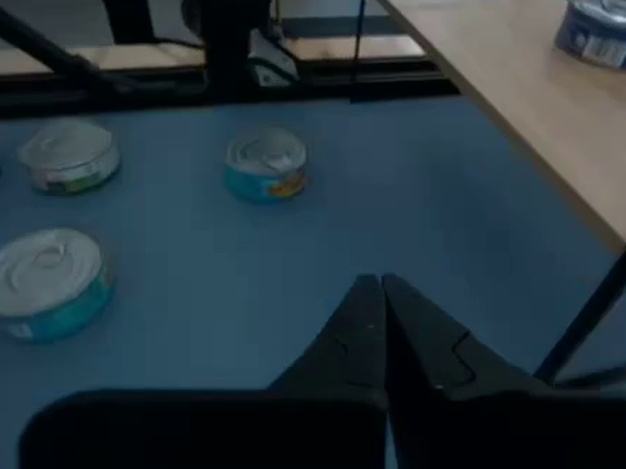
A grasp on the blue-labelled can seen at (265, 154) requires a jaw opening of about 7.3 cm.
